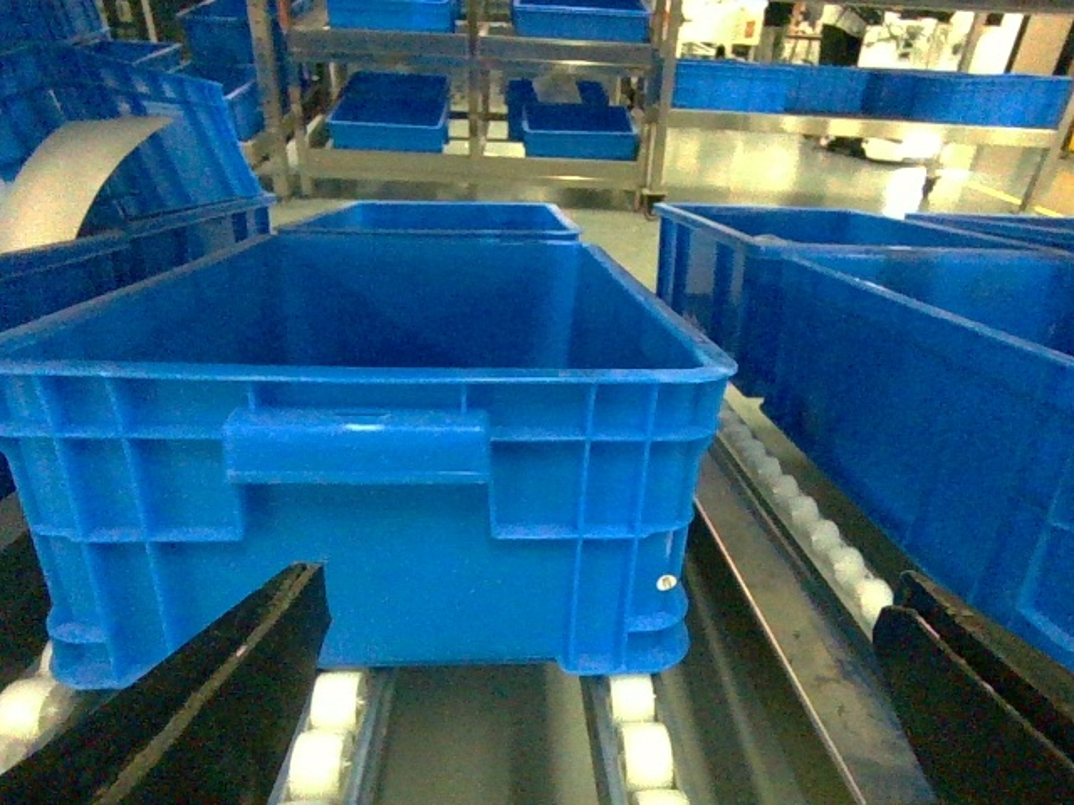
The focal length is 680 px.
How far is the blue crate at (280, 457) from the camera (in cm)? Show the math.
Actual size ≈ 28.9 cm
Edge pixels: (13, 465), (705, 446)
Apparent size = √((705 - 13)² + (465 - 446)²) = 692 px
Depth = focal length · actual size / apparent size = 680 · 28.9 / 692 = 28.4 cm
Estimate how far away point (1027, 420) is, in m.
0.35
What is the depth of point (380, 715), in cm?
34.4
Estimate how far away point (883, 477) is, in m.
0.48
